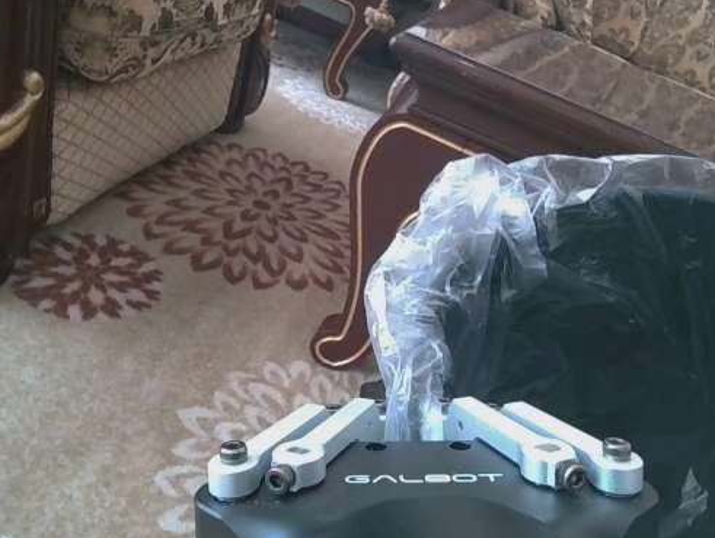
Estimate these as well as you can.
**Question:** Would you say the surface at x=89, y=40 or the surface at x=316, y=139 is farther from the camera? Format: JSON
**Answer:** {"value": "surface at x=316, y=139"}

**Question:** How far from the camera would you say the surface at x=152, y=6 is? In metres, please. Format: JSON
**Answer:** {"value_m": 0.79}

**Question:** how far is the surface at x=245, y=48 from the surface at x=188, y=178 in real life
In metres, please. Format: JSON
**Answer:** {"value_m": 0.33}

